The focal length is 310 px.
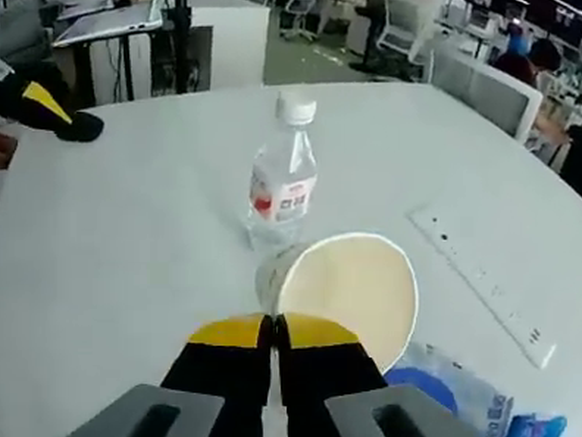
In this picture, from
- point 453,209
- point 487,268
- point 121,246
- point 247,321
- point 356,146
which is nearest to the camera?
point 247,321

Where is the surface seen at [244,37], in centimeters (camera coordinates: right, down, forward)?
(-29.7, -120.2, 182.0)

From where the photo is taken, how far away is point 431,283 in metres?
0.356

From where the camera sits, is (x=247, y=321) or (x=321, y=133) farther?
(x=321, y=133)

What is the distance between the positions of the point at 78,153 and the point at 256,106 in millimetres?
360

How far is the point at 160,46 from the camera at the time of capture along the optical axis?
1782 mm

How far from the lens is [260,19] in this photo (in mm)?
1770

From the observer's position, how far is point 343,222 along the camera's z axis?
0.408 metres

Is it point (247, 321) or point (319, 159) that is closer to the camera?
point (247, 321)

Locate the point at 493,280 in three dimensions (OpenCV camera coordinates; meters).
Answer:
(0.284, 0.096, 0.368)

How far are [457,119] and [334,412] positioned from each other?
90.4 centimetres

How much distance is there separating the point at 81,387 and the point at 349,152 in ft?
1.694

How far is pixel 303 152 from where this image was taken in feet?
0.864

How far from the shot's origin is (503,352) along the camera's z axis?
0.289 metres

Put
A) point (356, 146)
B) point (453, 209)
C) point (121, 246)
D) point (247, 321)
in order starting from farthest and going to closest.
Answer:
point (356, 146), point (453, 209), point (121, 246), point (247, 321)

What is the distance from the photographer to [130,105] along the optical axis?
0.546m

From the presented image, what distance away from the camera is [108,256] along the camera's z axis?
0.305m

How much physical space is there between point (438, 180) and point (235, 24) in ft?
5.883

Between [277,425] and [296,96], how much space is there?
0.907 ft

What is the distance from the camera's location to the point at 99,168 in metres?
0.399

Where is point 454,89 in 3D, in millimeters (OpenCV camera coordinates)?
(582, -426, 913)

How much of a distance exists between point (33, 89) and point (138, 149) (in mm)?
300

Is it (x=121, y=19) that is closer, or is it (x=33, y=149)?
(x=33, y=149)
